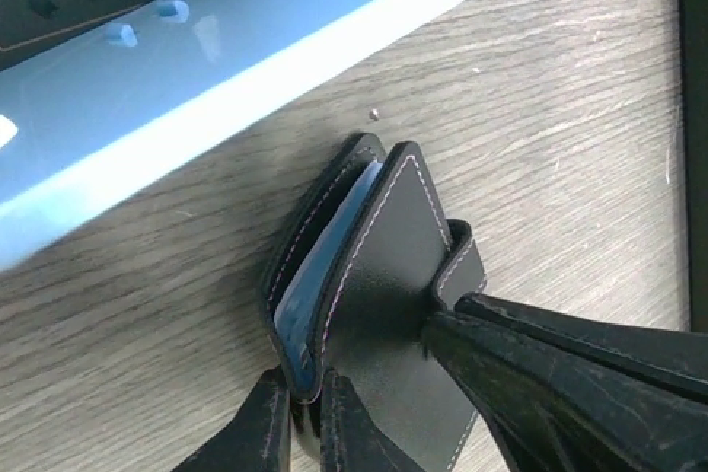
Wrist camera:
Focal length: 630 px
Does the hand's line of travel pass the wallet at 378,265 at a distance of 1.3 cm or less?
No.
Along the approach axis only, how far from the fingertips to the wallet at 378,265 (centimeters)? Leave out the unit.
2.1
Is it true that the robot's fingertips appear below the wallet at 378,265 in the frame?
Yes.
